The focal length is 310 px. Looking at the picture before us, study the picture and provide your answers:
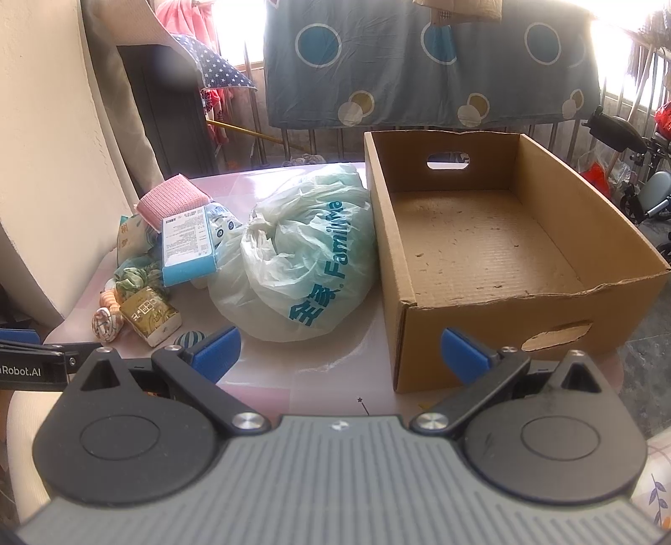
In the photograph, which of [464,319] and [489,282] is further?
[489,282]

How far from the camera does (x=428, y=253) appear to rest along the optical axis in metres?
0.398

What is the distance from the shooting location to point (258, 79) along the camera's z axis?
1.416 m

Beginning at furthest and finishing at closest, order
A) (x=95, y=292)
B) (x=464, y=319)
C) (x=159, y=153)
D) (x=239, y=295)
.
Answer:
(x=159, y=153) > (x=95, y=292) > (x=239, y=295) > (x=464, y=319)

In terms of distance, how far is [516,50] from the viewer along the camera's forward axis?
1043mm

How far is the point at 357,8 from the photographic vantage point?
1.067 m

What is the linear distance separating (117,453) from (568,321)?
25.8 centimetres

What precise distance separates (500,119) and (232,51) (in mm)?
1407

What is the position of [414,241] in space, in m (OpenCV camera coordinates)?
(0.097, -0.023, 0.418)

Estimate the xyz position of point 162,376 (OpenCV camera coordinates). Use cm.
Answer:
(-4.8, 3.2, 7.0)

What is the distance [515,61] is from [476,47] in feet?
0.656

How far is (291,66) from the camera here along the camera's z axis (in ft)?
4.193

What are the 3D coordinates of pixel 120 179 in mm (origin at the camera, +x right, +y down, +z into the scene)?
(-473, -168, 528)

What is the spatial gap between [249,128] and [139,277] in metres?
1.465

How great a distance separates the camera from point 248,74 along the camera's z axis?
1.394 meters

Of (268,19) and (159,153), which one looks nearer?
(159,153)

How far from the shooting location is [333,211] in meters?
0.339

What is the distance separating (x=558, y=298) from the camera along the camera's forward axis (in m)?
0.174

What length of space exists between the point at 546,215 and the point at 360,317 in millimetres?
330

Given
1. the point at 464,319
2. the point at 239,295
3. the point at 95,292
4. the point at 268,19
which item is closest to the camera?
the point at 464,319

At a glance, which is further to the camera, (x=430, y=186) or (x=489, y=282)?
(x=430, y=186)

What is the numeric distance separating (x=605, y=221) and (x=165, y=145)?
99.5 cm

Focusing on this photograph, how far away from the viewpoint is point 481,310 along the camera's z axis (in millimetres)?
177
